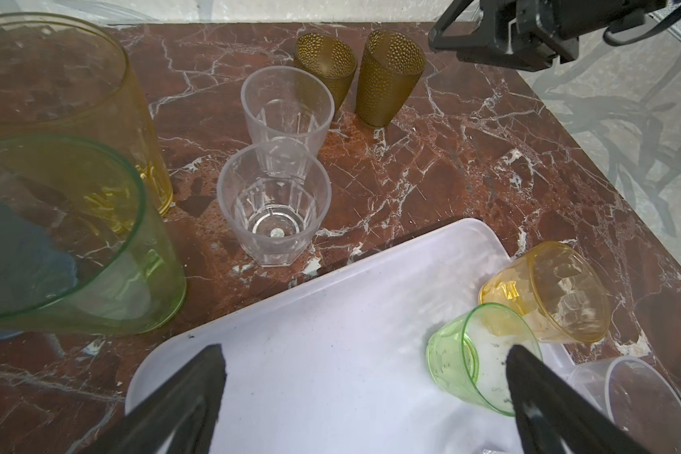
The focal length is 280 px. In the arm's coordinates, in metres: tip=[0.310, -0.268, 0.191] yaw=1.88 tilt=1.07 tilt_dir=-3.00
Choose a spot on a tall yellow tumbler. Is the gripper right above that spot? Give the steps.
Tall yellow tumbler: pixel (56, 97)
Where the gripper would land: (307, 382)
Gap right in the image: about -0.190 m
Gap up in the image: about 0.142 m
Image right, in the arm's axes = (cos(yaw), sin(yaw)) = (cos(1.88), sin(1.88)) = (-0.304, 0.953)
Image up, in the arm's axes = (-sin(yaw), cos(yaw)) = (-0.953, -0.304)
Move = gap right * image right + gap up * image up = -0.190 * (-0.304, 0.953) + 0.142 * (-0.953, -0.304) = (-0.078, -0.224) m
Goal = tip + move = (0.310, -0.268) + (-0.078, -0.224) = (0.232, -0.492) m
Length of the move = sqrt((-0.078)^2 + (-0.224)^2) = 0.237 m
Lined up (within 0.02 m)? 0.237 >= 0.02, so no
